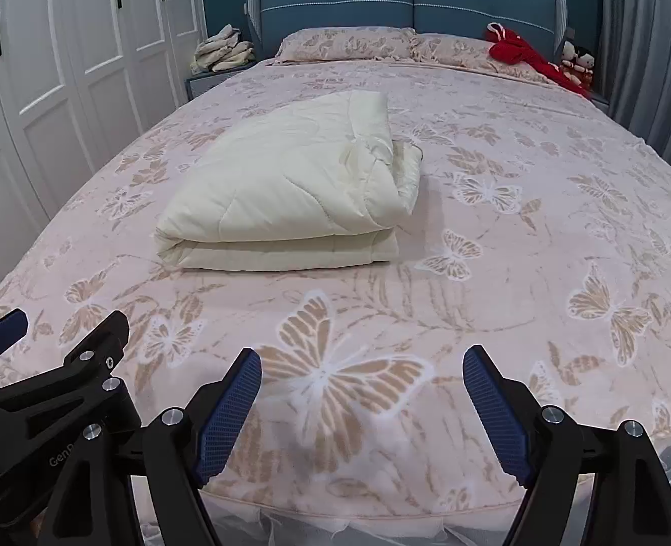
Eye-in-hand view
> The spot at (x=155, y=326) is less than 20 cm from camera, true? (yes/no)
No.
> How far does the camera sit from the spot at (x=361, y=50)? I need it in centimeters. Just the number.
118.5
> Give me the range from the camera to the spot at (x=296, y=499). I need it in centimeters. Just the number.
17.5
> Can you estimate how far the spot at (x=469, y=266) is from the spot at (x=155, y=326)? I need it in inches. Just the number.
12.8
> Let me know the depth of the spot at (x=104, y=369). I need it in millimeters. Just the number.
97
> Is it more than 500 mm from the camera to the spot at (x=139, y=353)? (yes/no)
No.
